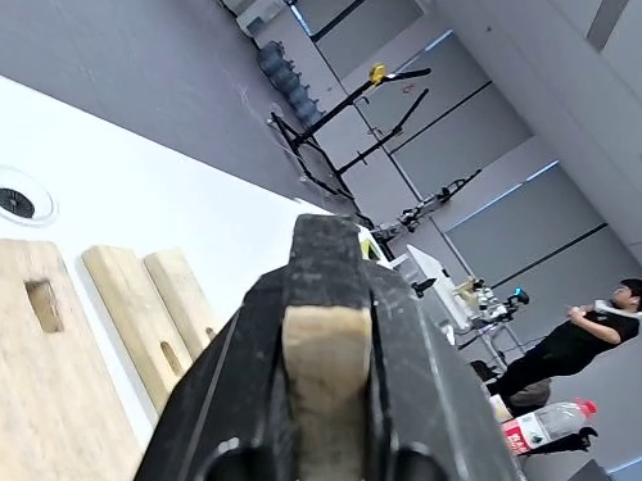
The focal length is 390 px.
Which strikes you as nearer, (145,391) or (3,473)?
(3,473)

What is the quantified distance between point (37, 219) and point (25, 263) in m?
0.07

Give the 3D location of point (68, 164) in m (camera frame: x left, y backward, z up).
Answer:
(0.236, -0.383, 0.070)

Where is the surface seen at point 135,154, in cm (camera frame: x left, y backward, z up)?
(22.2, -48.6, 10.3)

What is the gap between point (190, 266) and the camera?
449 millimetres

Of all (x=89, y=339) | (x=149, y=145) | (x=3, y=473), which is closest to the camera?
(x=3, y=473)

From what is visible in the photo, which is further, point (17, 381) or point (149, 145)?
point (149, 145)

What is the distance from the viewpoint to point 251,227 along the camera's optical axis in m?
0.64

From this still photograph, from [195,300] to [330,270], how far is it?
13.63 inches

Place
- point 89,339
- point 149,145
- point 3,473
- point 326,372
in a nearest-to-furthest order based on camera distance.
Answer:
point 326,372 → point 3,473 → point 89,339 → point 149,145

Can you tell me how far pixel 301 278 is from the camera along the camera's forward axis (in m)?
0.07

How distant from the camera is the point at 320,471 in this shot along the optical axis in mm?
71

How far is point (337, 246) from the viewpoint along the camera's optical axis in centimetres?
7.8

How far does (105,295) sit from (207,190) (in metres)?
0.29

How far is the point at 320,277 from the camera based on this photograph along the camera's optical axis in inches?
2.69

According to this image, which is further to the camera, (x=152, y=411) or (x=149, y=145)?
(x=149, y=145)

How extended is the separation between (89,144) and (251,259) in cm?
24.4

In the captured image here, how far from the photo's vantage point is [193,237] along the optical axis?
48.6 cm

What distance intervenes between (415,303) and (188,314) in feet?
1.10

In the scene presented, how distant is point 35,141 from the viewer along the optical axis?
0.36m

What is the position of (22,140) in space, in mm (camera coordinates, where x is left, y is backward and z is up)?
(256, -353, 86)

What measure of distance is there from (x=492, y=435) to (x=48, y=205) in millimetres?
381

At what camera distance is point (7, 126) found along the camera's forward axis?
0.35 meters
